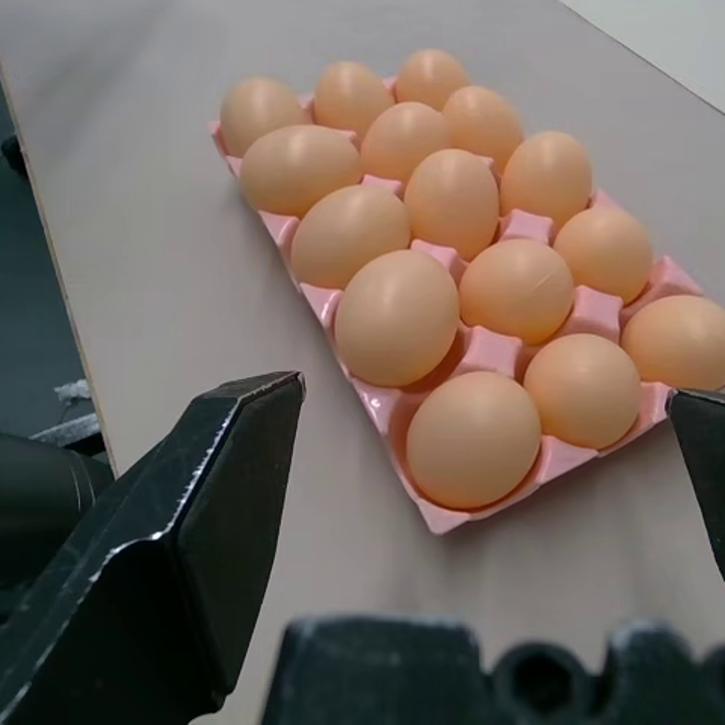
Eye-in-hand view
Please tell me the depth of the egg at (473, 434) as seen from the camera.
About 17.6 centimeters.
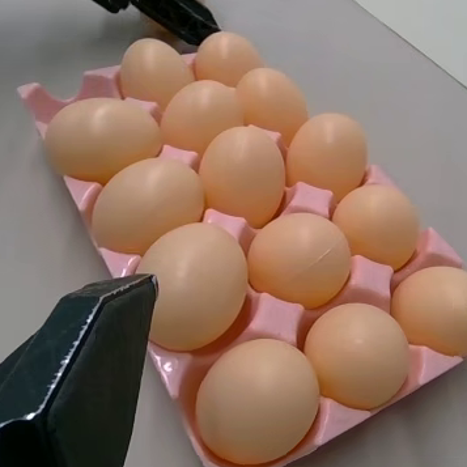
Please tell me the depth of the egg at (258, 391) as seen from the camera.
About 16.7 centimeters.
